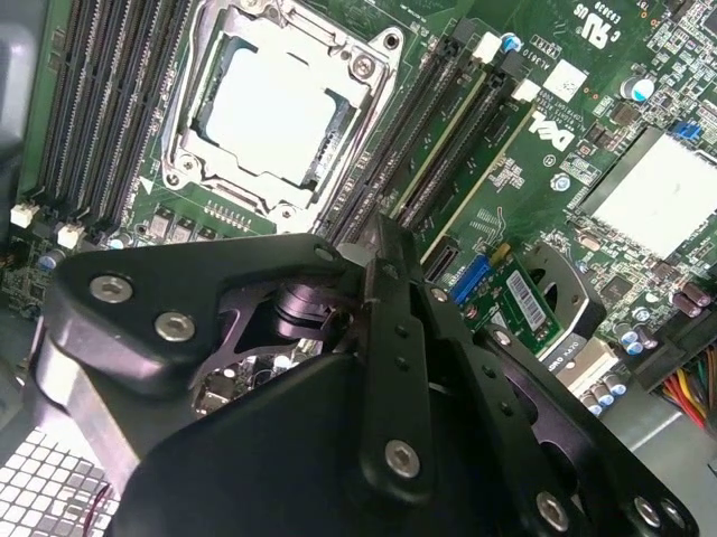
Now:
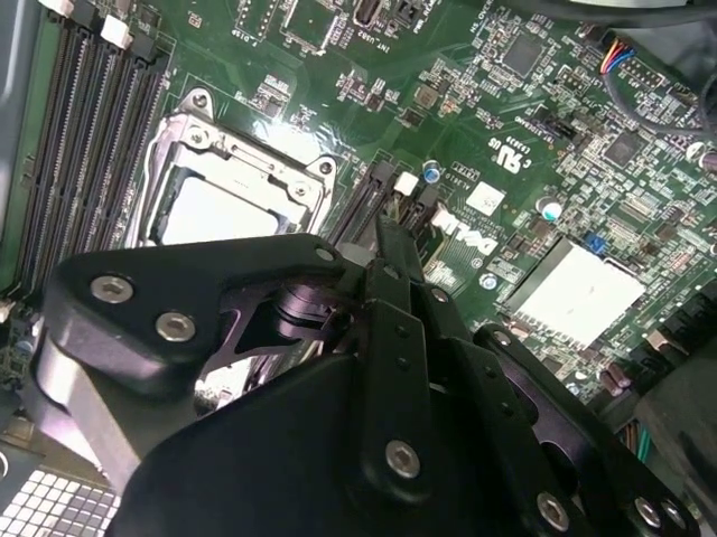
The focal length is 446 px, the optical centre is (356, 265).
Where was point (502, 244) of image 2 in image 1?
[579, 137]
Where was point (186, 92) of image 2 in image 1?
out of view
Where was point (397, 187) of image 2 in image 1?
[476, 53]
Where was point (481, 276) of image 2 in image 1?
[553, 177]
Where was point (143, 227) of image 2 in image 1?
[184, 117]
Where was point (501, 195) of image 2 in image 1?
[583, 76]
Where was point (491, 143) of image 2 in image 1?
[577, 11]
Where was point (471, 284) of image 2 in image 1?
[541, 187]
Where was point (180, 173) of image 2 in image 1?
[230, 46]
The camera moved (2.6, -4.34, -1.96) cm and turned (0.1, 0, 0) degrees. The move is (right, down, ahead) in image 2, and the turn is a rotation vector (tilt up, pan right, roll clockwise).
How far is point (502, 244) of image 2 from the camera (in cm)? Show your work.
Match in image 1: (579, 137)
Lens distortion: small
With the camera's turn undone = (579, 137) rotated by (-0.1, 0, 0) degrees = (579, 138)
Disparity in y = 138 − 244 = -106 px
Pixels from centre = 138 − 265 = -127 px
Depth = (focal length × move down − pixels from centre × move ahead) / disparity = (446 × (-4.34) − (-127) × (-1.96)) / (-106) = (-1935.64 − 248.92) / (-106) = -2184.56 / (-106) = 20.6 cm
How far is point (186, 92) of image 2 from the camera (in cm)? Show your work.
Match in image 1: out of view, so can't triangulate
Depth ≈ 17.3 cm
